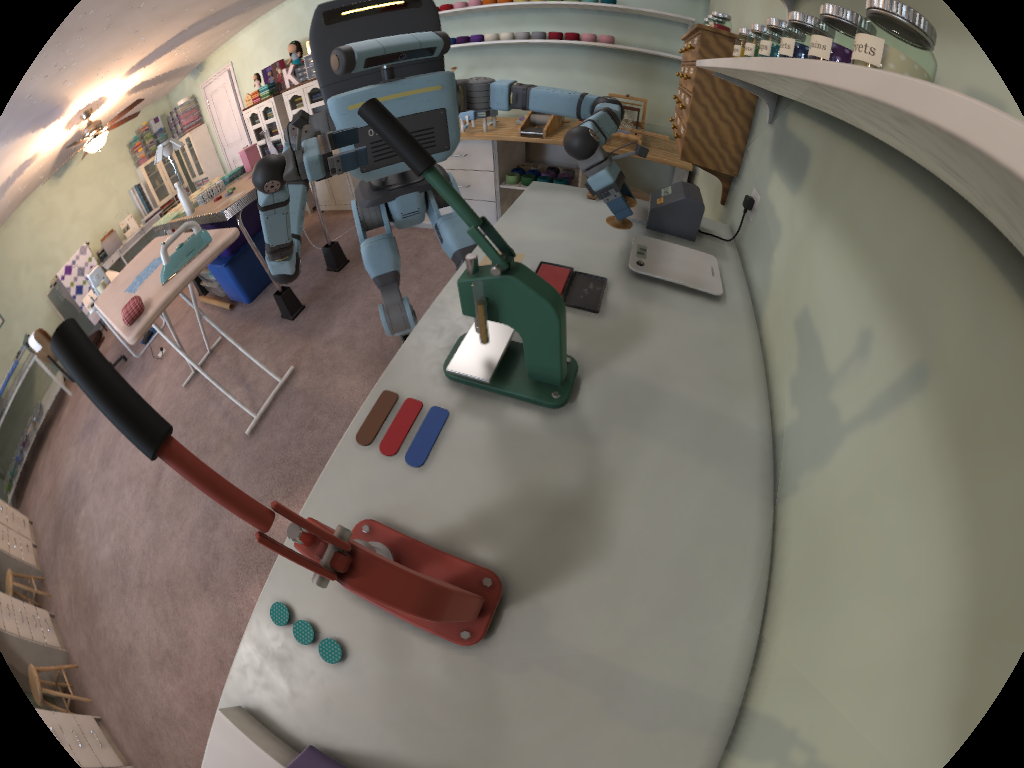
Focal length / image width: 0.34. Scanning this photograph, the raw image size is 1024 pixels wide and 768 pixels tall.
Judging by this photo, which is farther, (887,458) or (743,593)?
(743,593)

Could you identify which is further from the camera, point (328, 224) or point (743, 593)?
point (328, 224)

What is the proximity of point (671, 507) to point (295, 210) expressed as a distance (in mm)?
1087

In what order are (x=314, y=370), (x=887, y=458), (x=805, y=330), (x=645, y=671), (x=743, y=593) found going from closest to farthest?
(x=887, y=458)
(x=645, y=671)
(x=743, y=593)
(x=805, y=330)
(x=314, y=370)

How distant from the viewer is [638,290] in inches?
26.09

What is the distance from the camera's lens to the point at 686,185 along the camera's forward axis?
759 mm

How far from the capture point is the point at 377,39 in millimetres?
545

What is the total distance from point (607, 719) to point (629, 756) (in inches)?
2.63

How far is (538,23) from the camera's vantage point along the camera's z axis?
140.1cm

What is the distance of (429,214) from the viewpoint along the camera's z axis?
1299 mm

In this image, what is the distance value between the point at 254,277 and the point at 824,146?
3.11m

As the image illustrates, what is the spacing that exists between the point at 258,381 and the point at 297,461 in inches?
26.99

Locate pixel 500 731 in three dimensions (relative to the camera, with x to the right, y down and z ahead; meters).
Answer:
(-0.013, 0.392, 0.252)

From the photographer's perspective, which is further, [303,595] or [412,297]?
[412,297]

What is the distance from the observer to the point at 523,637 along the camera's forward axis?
325 millimetres

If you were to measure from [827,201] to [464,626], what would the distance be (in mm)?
799

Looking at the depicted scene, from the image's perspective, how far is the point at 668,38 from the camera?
1.23 meters

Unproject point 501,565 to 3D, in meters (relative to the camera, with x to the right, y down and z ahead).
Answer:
(-0.013, 0.217, 0.378)

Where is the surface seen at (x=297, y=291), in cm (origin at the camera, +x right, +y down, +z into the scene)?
(-157.6, -68.0, 216.3)

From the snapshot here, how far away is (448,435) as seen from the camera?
19.08 inches

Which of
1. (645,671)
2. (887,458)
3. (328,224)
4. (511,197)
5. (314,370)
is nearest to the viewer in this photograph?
(887,458)

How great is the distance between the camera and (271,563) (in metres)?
1.10

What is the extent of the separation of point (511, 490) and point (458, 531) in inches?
3.40
